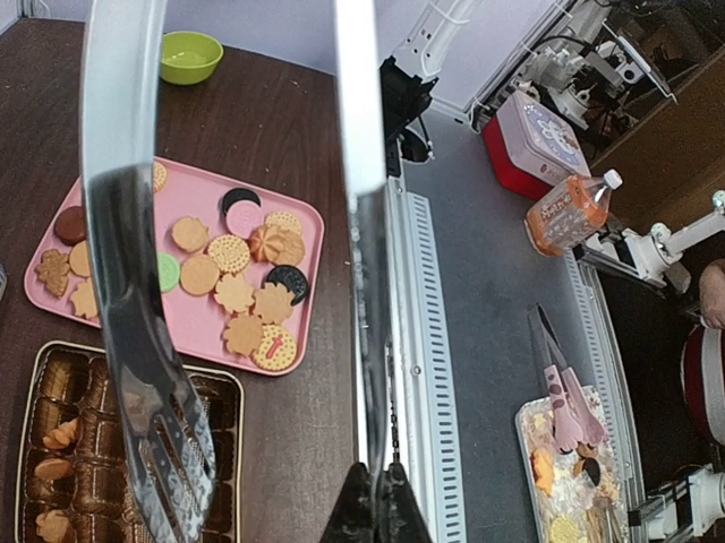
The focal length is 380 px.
Let's figure out how wide the ridged tan cookie at pixel x=275, y=355 is. Answer: 3.6 centimetres
Work out how far the tray at pixel x=193, y=192 is from the camera's viewpoint. Answer: 40.8 centimetres
Straight-line distance, the tray at pixel x=193, y=192 to the ridged tan cookie at pixel x=275, y=355? Answer: 21.7 centimetres
How far is the ridged tan cookie at pixel x=275, y=355 from me, looking through this camera? Answer: 36.6 centimetres
